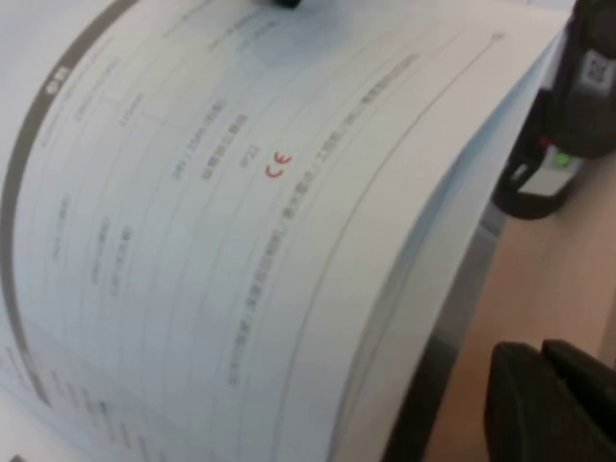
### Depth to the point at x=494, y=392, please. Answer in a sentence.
The point at x=494, y=392 appears at a camera distance of 4.3 inches.

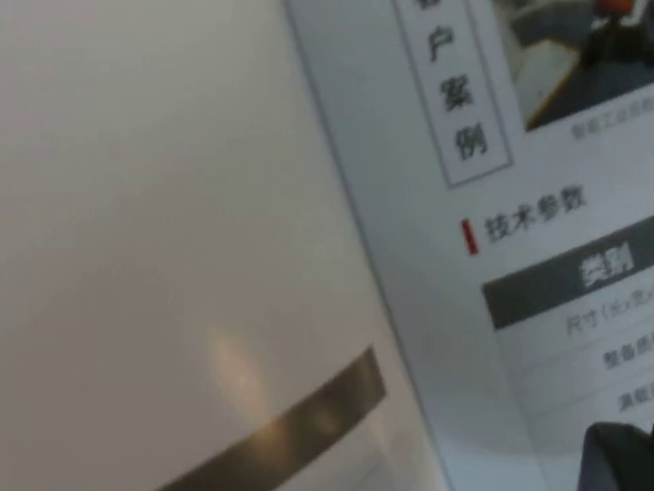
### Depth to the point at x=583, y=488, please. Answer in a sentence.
The point at x=583, y=488 appears at a camera distance of 4.4 inches.

